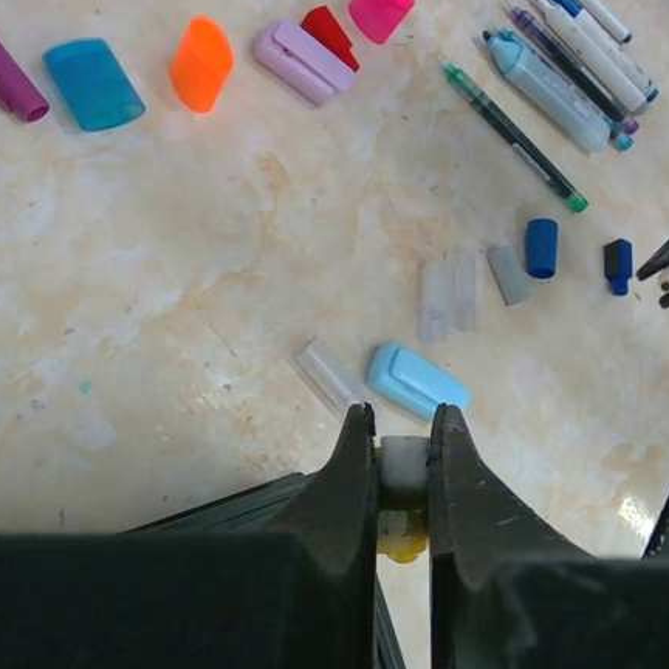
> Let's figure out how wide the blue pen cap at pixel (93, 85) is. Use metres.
0.025m.
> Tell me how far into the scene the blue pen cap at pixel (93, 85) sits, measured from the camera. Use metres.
0.255m.
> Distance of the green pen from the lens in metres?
0.375m.
